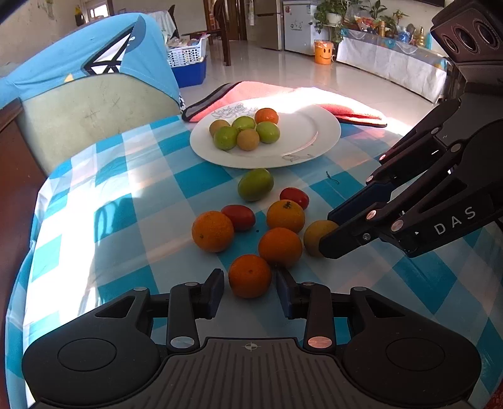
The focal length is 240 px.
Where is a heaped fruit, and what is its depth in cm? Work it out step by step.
Pixel: (241, 216)
Endpoints: (232, 205), (249, 229)
Size in pixels = √((249 - 232)² + (229 - 205)²) = 29 px
Physical size ≈ 2.5 cm
Distance from the camera = focal length × physical size / size in pixels = 240 × 2.5 / 29 = 20.7 cm
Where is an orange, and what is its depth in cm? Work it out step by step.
Pixel: (250, 276)
Endpoints: (249, 254), (249, 298)
Size in pixels = 298 - 254 = 44 px
Physical size ≈ 2.9 cm
Distance from the camera = focal length × physical size / size in pixels = 240 × 2.9 / 44 = 15.8 cm
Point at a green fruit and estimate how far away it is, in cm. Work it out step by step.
Pixel: (257, 182)
Endpoints: (242, 198), (268, 171)
Size in pixels = √((268 - 242)² + (198 - 171)²) = 37 px
Physical size ≈ 3.5 cm
Distance from the camera = focal length × physical size / size in pixels = 240 × 3.5 / 37 = 22.7 cm
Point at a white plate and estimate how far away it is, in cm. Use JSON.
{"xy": [310, 131], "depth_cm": 29.8}
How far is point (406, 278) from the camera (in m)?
0.159
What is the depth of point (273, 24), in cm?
231.5
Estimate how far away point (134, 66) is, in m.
0.310
